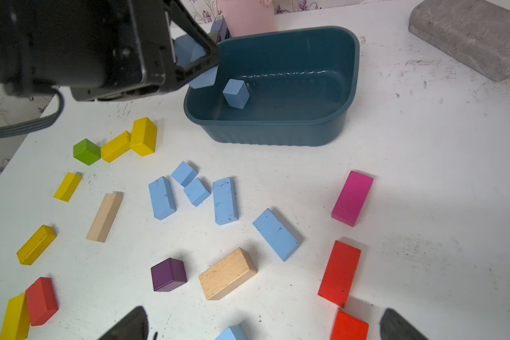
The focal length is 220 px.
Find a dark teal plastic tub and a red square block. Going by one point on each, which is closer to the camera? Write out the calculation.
Dark teal plastic tub: pixel (297, 67), depth ≈ 37.3 cm
Red square block: pixel (39, 294), depth ≈ 33.3 cm
Compare the depths: 33.3 < 37.3
Closer to the camera: red square block
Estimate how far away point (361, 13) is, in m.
0.407
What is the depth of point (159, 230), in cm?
33.9
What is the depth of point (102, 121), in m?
0.484
